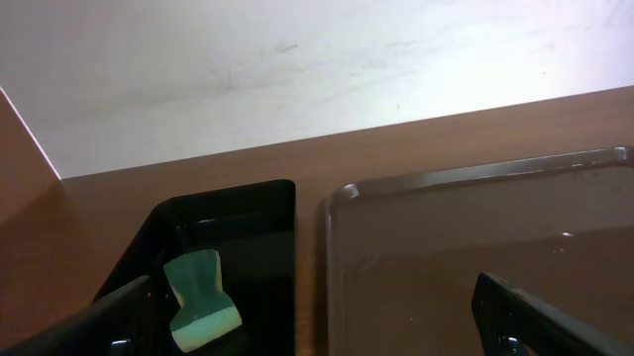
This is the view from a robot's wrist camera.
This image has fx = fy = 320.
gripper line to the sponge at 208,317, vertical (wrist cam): down 0.150m
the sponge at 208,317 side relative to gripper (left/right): left
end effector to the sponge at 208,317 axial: 0.117m
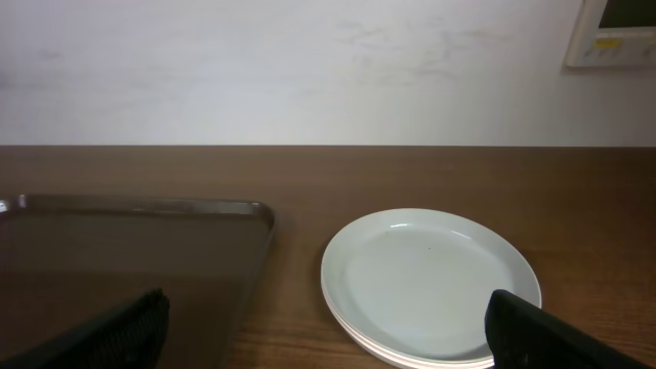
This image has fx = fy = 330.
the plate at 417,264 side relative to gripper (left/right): right
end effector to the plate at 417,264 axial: 0.202m
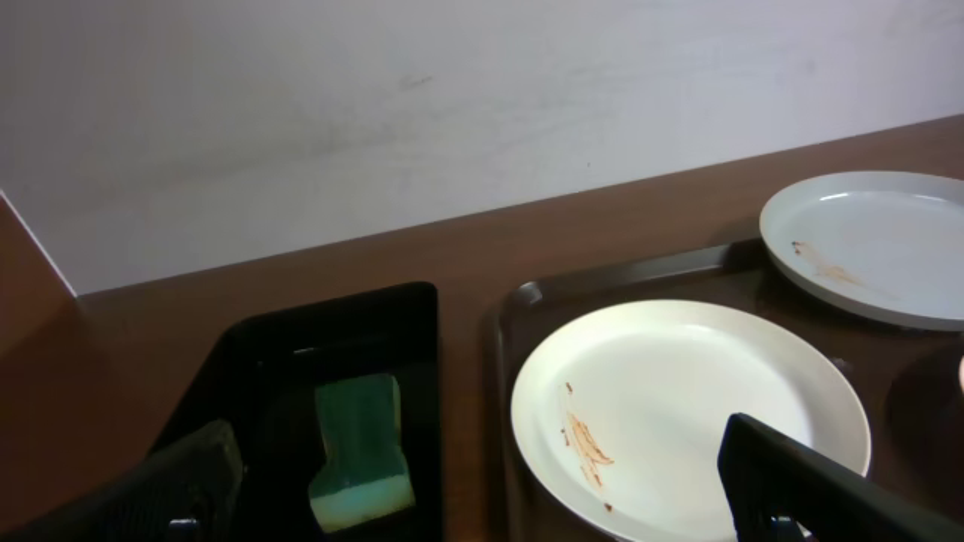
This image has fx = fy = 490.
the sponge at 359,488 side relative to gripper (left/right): left
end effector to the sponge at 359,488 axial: 0.114m
